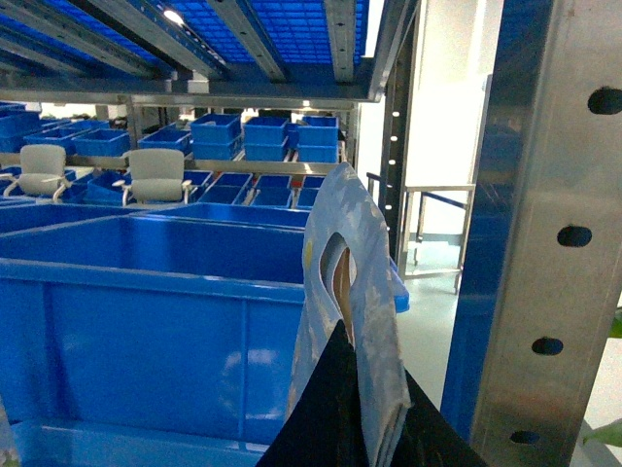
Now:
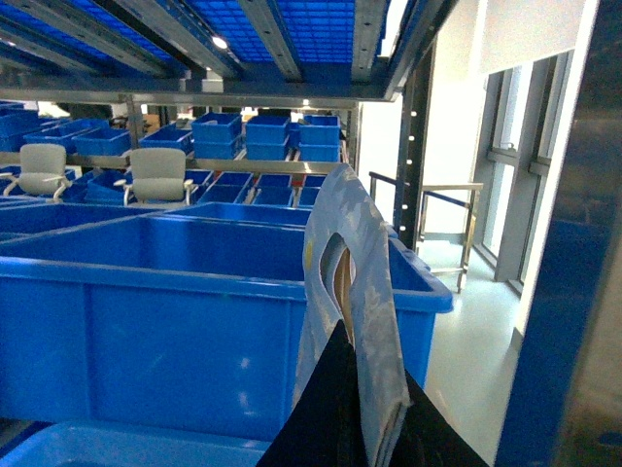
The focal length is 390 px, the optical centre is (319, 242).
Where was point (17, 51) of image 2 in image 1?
[4, 52]
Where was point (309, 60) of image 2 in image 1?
[294, 61]
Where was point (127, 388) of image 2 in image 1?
[87, 386]
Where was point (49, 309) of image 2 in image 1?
[7, 307]
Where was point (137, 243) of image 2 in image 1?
[117, 243]
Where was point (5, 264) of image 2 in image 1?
out of view
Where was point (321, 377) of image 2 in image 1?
on the gripper
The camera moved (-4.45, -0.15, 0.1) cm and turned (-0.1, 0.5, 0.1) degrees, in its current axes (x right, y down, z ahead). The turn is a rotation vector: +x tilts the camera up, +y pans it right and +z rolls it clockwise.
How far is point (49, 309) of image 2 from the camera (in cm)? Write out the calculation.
Match in image 1: (7, 307)
Lens distortion: small
Corrected for the turn = (7, 307) rotated by (0.1, -0.5, -0.1) degrees = (2, 307)
Shift in x = 2 − 49 = -47 px
Pixels from centre = 2 − 319 = -317 px
Depth = (focal length × move right − pixels from centre × move ahead) ÷ shift = (390 × (-4.45) − (-317) × 0.1) ÷ (-47) = (-1735.5 − (-31.7)) ÷ (-47) = -1703.8 ÷ (-47) = 36.3 cm
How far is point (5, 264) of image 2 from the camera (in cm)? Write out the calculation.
Match in image 1: out of view, so can't triangulate
Estimated depth ≈ 34.6 cm
